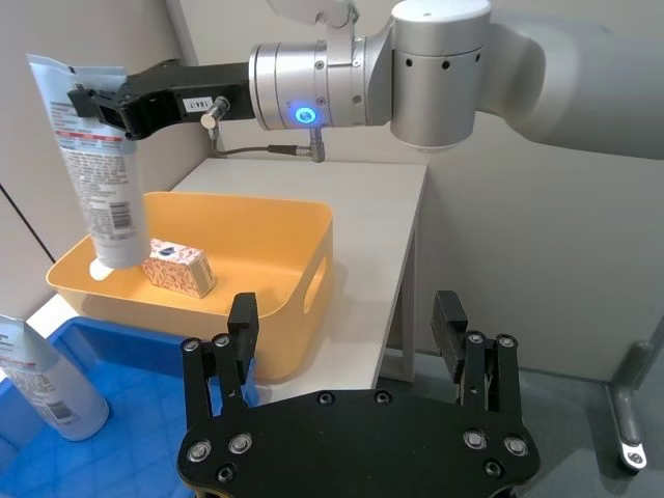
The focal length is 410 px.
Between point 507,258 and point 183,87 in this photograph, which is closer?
point 183,87

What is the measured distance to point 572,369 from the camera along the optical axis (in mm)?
1050

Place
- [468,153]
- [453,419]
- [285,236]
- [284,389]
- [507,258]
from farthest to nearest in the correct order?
[507,258] → [468,153] → [285,236] → [284,389] → [453,419]

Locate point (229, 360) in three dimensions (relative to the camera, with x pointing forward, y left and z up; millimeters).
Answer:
(145, 36, -39)

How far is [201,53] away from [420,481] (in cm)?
85.4

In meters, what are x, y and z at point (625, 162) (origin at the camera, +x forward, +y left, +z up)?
(0.699, -0.509, 0.152)

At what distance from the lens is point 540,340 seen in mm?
1017

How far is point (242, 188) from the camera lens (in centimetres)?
80.4

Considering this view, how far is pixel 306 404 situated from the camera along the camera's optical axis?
4.72 inches

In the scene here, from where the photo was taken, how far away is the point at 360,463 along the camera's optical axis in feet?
0.34

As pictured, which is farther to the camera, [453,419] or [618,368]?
[618,368]

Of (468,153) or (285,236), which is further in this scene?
(468,153)

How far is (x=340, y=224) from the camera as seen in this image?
67.7 centimetres

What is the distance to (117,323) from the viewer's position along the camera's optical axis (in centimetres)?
43.9

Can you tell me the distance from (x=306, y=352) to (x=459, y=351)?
345 millimetres

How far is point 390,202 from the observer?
2.348 ft

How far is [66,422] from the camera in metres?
0.39

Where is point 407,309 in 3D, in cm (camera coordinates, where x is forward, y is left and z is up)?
(100.3, -18.6, -14.6)

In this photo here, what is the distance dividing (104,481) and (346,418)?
375mm

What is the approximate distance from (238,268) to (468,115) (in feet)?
1.33

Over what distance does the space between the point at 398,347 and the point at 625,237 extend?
0.59 meters

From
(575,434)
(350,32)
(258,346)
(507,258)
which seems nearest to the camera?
(350,32)

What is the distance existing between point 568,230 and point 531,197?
0.11 m
